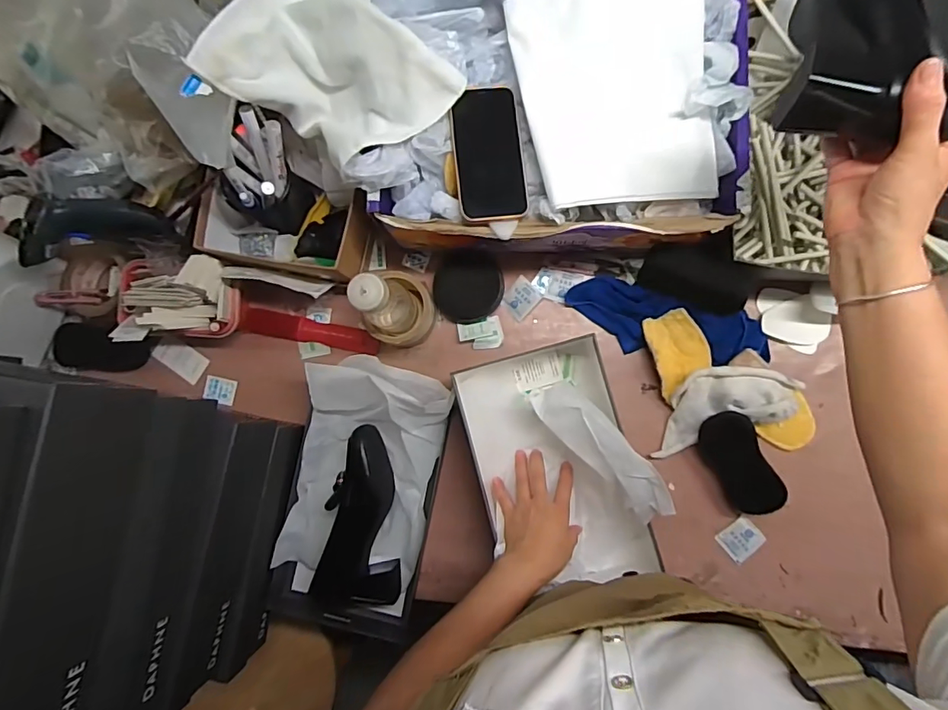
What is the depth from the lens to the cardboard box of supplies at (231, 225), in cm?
63.6
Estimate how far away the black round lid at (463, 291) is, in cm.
65.0
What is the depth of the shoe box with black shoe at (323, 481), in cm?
62.2
